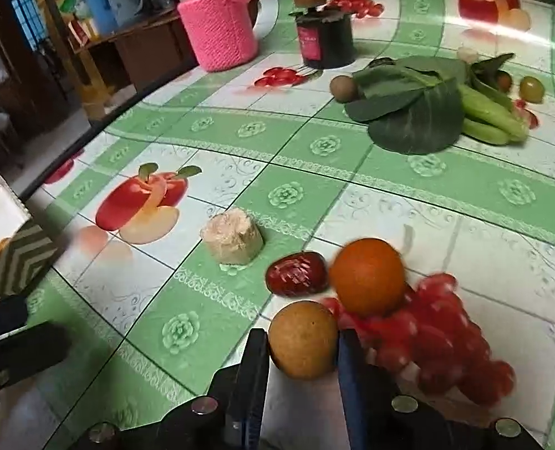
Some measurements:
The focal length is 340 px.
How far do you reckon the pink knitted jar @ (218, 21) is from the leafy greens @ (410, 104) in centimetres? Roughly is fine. 25
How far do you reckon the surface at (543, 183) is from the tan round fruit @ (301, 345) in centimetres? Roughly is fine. 18
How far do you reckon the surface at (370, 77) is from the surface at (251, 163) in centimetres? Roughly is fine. 11
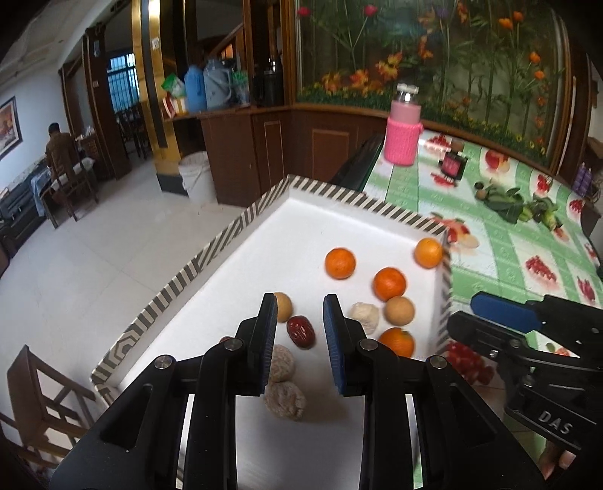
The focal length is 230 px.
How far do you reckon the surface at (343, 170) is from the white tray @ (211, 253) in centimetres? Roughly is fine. 35
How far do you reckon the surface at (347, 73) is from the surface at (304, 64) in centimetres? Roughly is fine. 27
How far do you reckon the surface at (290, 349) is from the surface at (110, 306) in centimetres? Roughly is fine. 142
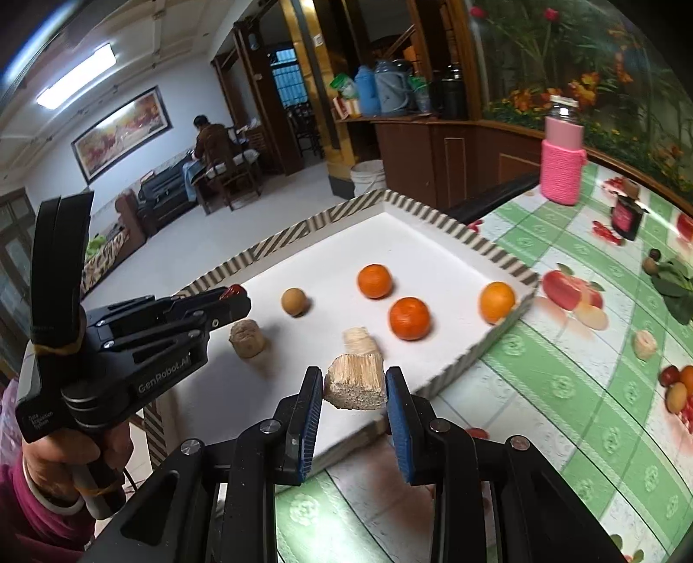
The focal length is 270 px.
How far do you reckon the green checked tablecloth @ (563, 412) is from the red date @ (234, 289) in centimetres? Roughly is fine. 26
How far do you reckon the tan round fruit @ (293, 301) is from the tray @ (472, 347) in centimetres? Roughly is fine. 15
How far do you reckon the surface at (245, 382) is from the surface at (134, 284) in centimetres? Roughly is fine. 304
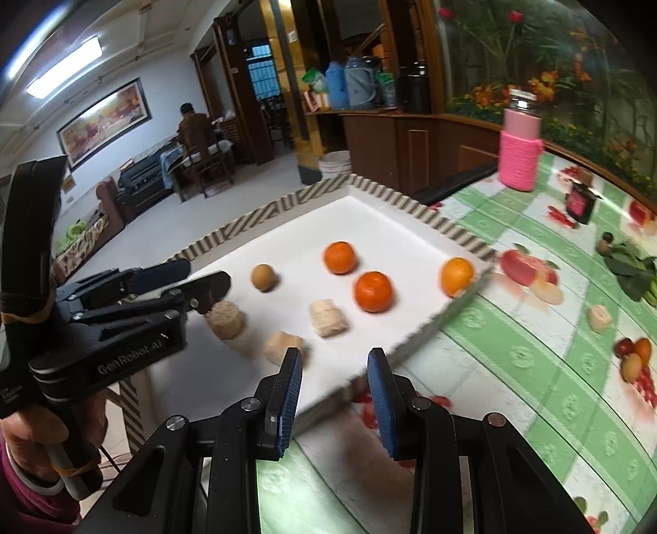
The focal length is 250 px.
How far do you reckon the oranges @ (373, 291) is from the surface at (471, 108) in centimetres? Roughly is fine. 134
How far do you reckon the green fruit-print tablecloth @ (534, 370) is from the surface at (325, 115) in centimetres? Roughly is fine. 204
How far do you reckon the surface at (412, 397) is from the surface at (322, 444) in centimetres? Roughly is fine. 10
